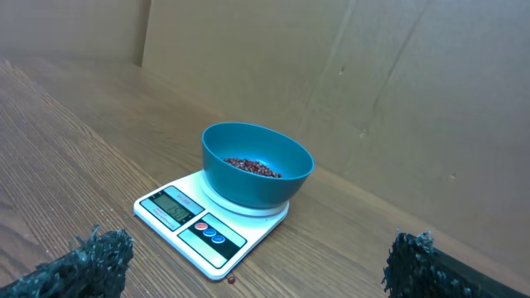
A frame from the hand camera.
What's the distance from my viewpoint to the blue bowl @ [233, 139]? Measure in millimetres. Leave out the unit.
458
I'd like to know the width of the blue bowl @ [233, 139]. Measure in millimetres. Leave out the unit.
136
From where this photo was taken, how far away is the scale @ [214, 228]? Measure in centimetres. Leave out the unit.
33.8
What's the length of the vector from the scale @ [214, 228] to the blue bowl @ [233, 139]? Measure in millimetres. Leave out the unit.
167
